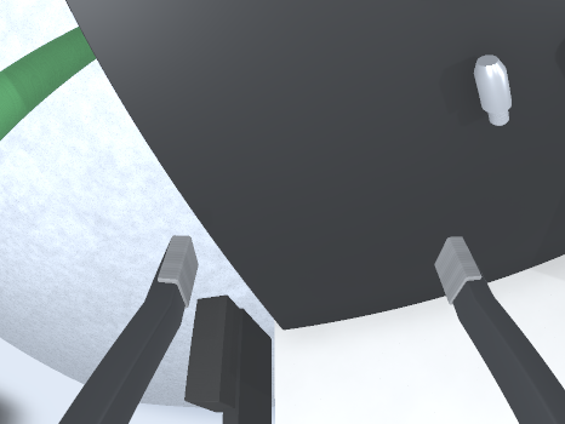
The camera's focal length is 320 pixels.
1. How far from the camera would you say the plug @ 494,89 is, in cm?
13.8
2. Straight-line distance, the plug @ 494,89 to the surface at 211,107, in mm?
160
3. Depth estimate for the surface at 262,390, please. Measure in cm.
150.2
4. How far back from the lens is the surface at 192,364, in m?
1.257
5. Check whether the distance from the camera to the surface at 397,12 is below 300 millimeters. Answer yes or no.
Yes
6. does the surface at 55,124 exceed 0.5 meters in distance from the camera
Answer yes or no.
Yes
